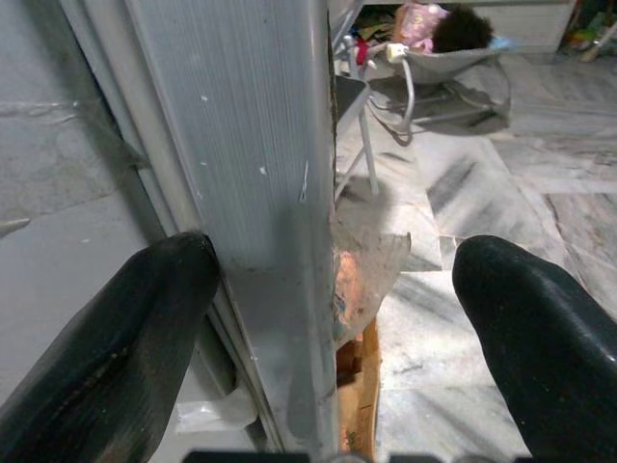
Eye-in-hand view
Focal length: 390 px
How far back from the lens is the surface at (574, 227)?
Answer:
104.7 centimetres
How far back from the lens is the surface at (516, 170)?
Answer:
120.6 centimetres
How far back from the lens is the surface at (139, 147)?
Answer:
8.8 centimetres
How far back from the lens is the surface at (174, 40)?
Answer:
7.0 centimetres
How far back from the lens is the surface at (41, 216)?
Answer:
9.0 centimetres
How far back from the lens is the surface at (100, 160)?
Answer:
8.9 centimetres
